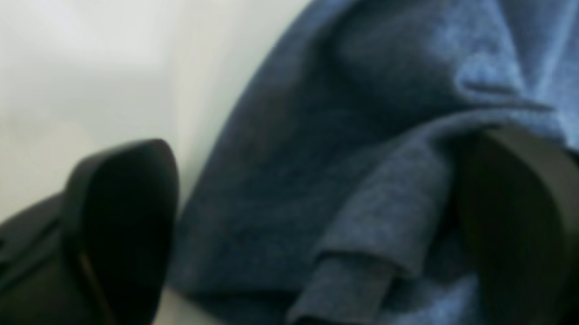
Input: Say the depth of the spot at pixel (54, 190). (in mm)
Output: 123 mm.
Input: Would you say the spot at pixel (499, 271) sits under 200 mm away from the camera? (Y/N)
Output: Y.
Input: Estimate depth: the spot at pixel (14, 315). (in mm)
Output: 68 mm.
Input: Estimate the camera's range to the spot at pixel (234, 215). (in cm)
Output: 10.9 cm.
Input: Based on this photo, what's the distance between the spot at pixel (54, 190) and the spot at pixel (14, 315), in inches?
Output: 2.4 in.
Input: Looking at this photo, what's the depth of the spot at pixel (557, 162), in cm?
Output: 7.4 cm.
